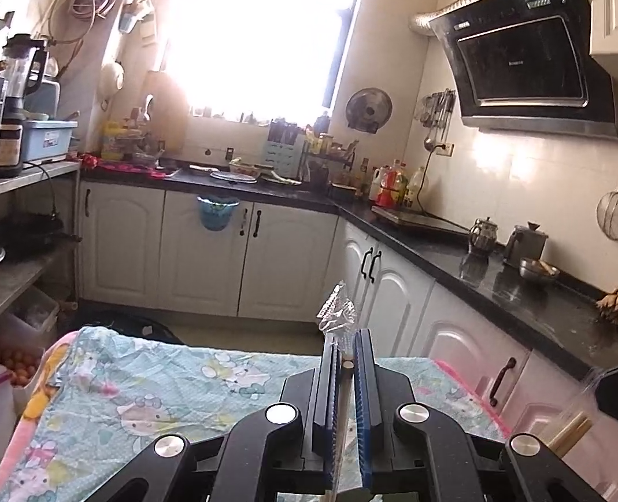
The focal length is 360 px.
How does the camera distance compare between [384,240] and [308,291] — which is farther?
[308,291]

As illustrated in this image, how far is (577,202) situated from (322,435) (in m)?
1.334

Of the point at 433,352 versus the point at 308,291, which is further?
the point at 308,291

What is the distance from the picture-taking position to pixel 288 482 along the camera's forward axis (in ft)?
0.214

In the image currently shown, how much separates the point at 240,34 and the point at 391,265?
170.7 centimetres

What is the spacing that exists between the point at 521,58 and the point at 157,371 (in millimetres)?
1497

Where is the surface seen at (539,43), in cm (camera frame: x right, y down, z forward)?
(79.2, -75.4, 90.9)

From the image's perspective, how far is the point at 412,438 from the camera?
6.9 cm

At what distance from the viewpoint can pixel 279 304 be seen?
1777 mm

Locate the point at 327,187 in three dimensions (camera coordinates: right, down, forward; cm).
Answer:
(10.0, -35.6, 196.6)

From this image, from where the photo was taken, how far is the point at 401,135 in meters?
2.179

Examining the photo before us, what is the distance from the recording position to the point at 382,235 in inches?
49.37

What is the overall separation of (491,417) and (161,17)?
2377 mm

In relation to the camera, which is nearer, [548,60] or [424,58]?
[548,60]

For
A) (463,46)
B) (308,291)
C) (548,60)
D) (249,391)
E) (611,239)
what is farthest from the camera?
(308,291)

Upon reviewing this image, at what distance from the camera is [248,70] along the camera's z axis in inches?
77.37

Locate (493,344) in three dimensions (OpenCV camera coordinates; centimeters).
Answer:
(40.7, 20.6, 69.4)

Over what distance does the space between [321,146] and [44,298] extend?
65.01 inches

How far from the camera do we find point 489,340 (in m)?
0.710

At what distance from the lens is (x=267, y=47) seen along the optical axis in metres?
1.951

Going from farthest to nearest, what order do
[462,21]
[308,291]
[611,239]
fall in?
1. [308,291]
2. [462,21]
3. [611,239]

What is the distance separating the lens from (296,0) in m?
1.899

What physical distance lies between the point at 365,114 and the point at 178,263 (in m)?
1.384
